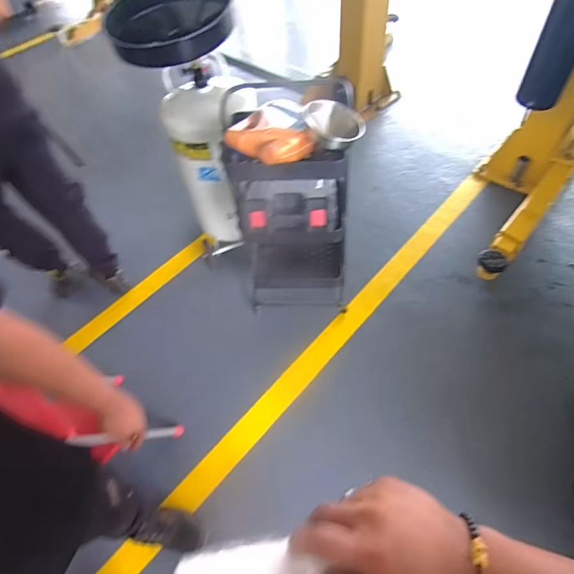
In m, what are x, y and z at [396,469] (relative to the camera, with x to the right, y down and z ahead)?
(0.454, 0.758, 1.639)

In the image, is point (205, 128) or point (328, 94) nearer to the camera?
point (205, 128)

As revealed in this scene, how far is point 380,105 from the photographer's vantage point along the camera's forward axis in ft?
8.54

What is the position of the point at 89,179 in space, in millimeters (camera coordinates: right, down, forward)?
(-1302, -707, 2595)

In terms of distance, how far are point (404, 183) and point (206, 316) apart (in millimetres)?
1268

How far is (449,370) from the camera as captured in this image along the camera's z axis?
5.536ft

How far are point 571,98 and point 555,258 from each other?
68.6cm

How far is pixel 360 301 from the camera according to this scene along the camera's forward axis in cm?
176.0

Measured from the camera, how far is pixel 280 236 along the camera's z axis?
5.743 feet

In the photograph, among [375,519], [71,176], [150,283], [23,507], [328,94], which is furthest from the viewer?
[328,94]

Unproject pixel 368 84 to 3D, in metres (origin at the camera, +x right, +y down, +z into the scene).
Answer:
(0.507, -1.255, 2.446)

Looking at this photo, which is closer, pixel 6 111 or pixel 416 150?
pixel 6 111

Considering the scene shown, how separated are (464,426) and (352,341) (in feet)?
1.84

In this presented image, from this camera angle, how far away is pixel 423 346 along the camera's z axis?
1735 millimetres

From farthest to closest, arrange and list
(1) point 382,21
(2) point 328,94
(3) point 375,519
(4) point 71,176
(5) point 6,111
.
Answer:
(2) point 328,94 > (1) point 382,21 > (4) point 71,176 > (5) point 6,111 > (3) point 375,519

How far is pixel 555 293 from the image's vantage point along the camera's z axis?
66.02 inches

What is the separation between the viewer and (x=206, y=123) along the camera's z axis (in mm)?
1491

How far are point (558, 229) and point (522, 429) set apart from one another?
0.95 metres

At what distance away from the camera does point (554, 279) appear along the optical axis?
170.7 cm

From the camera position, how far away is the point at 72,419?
1099 millimetres

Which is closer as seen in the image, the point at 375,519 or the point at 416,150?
the point at 375,519

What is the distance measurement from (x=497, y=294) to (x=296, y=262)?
860 mm

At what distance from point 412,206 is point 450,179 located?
12.99 inches
